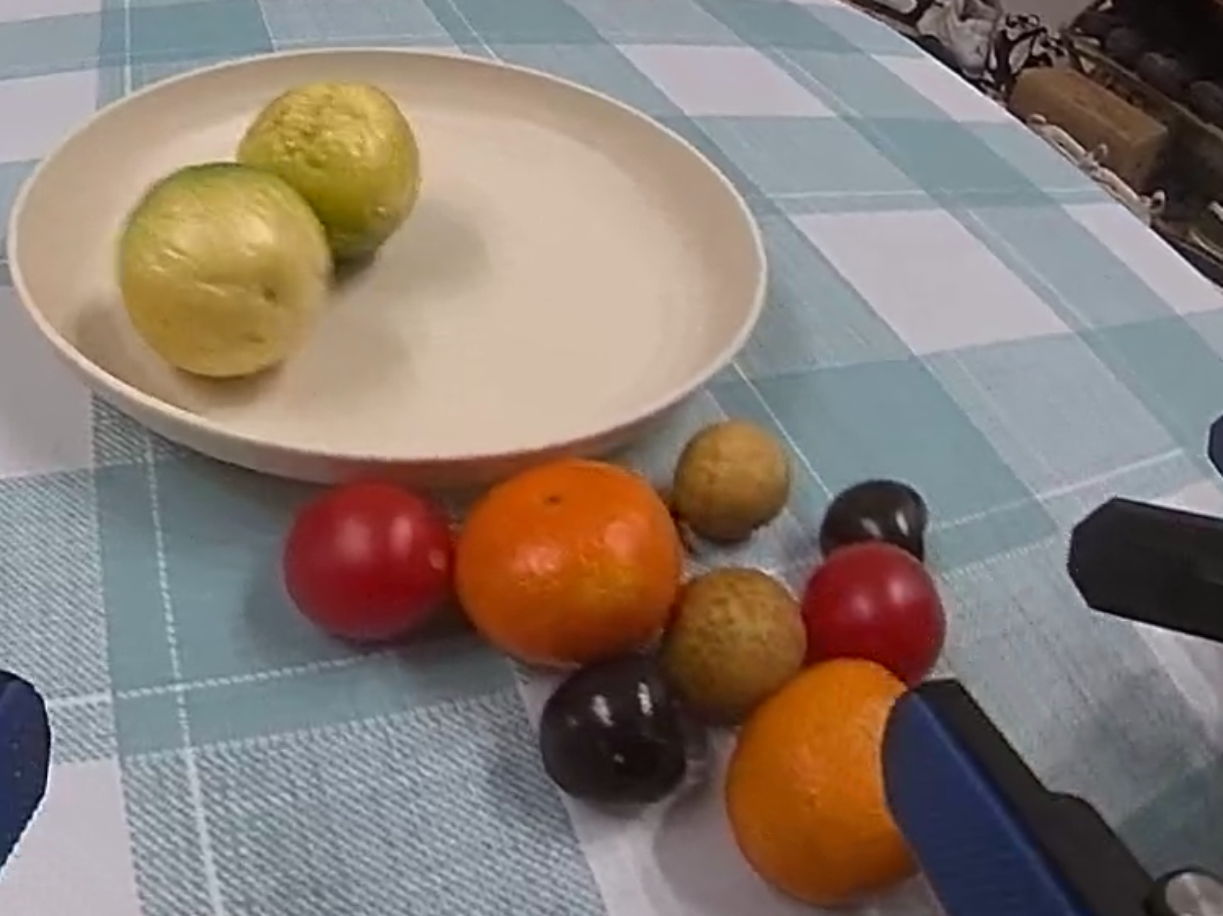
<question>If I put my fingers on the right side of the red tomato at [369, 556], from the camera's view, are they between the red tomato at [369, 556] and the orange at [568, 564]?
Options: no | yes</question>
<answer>yes</answer>
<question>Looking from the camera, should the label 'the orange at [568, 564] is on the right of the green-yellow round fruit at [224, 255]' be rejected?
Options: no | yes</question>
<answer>no</answer>
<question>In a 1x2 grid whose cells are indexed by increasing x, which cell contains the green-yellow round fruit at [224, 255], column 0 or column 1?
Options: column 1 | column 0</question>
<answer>column 0</answer>
